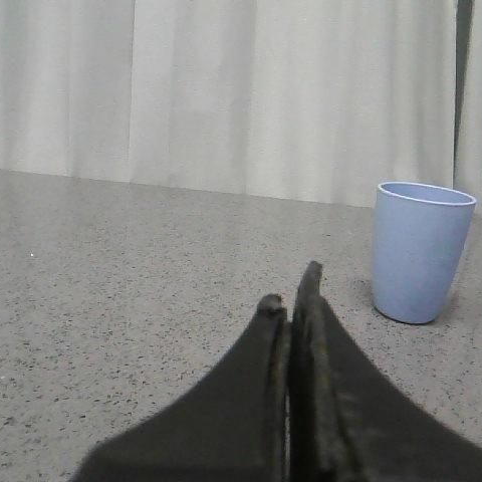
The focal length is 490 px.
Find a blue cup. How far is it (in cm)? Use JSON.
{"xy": [422, 220], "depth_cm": 36.9}
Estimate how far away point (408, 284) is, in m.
0.390
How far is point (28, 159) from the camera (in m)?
0.762
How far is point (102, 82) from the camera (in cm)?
73.2
